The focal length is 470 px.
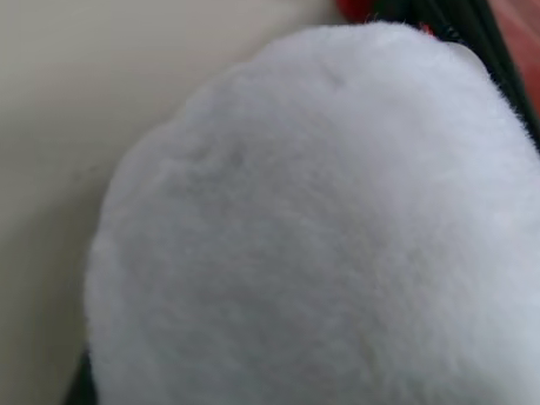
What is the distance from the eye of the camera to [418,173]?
80 mm

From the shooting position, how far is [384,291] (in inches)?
3.01

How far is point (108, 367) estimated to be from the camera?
81mm

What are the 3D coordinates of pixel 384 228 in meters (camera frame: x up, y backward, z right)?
(-0.004, -0.078, 0.019)

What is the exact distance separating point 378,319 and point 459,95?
44mm

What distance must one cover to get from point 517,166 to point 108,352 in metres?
0.081

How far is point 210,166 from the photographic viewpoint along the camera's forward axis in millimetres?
86

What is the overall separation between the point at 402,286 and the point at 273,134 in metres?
0.034

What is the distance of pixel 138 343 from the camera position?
82 mm

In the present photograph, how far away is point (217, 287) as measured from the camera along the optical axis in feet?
0.268

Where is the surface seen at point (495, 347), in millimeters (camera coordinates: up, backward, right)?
(-23, -74, 36)

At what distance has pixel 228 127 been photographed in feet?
0.286

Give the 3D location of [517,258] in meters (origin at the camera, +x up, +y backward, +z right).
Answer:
(-0.009, -0.079, 0.042)

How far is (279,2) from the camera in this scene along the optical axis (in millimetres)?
145

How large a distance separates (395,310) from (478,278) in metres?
0.014

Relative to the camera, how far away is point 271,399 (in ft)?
0.251

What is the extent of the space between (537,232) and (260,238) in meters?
0.048

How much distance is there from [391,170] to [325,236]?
0.016 metres
